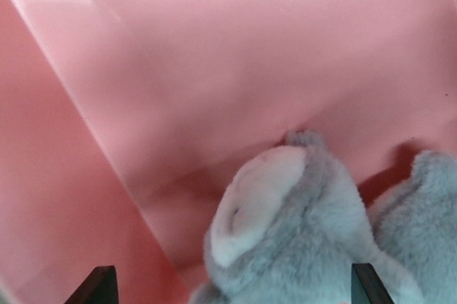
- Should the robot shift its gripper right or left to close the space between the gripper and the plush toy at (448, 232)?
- Right
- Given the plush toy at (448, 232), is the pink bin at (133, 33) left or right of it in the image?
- Left
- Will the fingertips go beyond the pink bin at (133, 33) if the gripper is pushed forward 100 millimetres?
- Yes
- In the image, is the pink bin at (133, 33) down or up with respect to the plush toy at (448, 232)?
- Up
